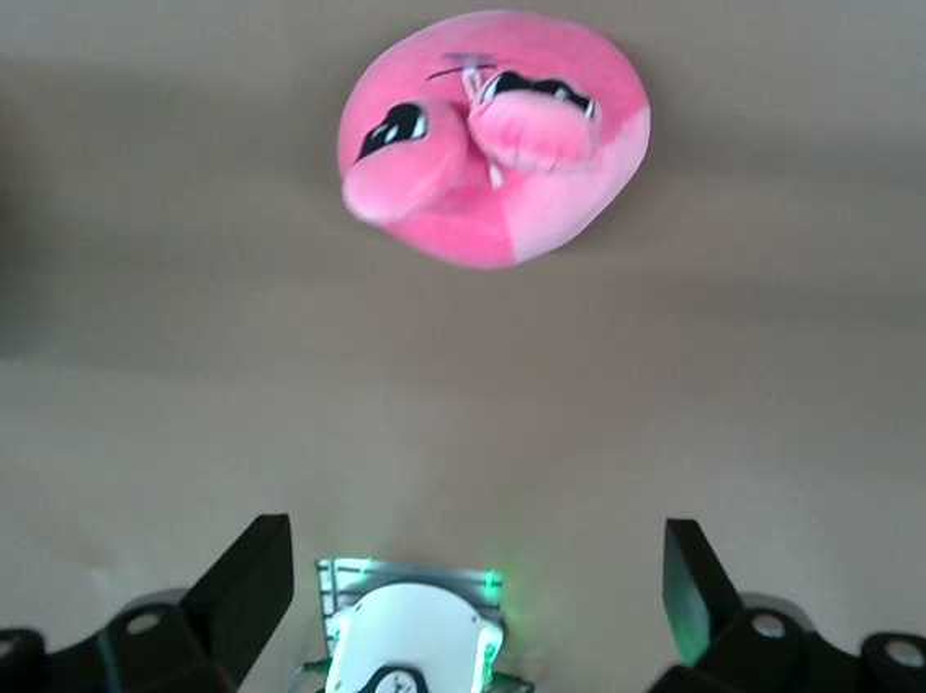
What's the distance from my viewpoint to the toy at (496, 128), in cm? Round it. 26 cm
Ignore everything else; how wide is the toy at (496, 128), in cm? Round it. 16 cm
